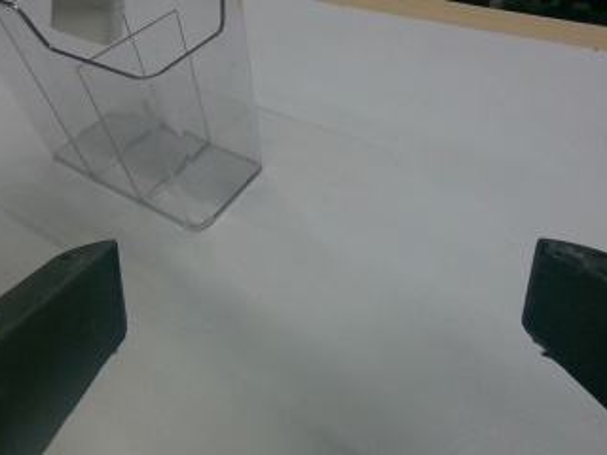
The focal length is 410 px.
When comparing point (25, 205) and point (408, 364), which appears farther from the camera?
point (25, 205)

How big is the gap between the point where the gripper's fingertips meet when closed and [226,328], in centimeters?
8.2

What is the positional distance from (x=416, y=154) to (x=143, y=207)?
160 mm

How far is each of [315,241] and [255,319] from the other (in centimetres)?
5.0

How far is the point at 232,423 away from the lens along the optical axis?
152 millimetres

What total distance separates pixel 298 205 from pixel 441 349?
10.0cm

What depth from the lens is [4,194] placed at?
0.243 m

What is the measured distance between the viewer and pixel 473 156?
0.240 meters

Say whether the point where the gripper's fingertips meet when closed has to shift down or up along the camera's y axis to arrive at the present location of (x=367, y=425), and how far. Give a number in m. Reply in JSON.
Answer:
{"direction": "down", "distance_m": 0.064}

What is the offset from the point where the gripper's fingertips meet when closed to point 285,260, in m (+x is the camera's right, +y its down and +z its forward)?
(-0.012, 0.008, 0.087)

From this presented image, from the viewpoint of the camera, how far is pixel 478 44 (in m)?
0.323

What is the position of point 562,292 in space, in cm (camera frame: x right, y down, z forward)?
(4.8, 1.2, 7.8)

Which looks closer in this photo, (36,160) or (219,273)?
(219,273)

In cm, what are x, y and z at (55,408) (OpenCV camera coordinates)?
(-3.9, 2.9, 6.3)

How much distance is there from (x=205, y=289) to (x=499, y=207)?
15.2 cm

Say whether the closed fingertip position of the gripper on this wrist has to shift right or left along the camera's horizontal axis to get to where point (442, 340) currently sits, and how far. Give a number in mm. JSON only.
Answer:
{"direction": "right", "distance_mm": 53}

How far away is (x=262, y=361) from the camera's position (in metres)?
0.167

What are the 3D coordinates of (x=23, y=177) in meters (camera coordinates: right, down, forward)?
(-0.179, -0.032, 0.253)

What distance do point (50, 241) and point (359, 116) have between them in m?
0.199

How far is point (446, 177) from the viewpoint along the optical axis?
0.230 metres

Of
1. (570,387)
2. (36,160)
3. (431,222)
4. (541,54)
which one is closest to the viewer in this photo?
(570,387)

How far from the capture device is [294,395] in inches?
6.22

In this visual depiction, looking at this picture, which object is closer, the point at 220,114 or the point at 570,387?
the point at 570,387

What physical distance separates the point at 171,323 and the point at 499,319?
5.53 inches

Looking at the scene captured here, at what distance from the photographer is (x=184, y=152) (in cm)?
17.7

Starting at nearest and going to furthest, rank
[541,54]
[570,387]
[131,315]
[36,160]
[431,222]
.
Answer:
[570,387] < [131,315] < [431,222] < [36,160] < [541,54]

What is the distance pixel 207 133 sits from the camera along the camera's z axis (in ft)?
0.601
